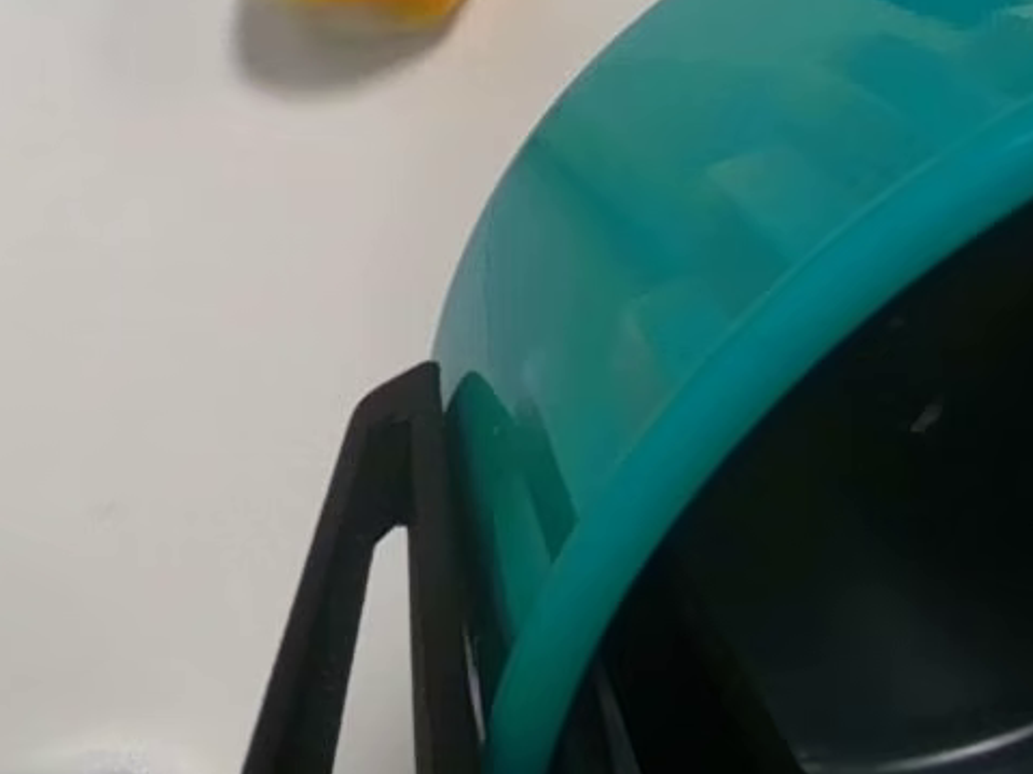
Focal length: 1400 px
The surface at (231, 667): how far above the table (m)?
The surface at (231, 667) is 0.000 meters above the table.
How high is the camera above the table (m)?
The camera is 0.327 meters above the table.
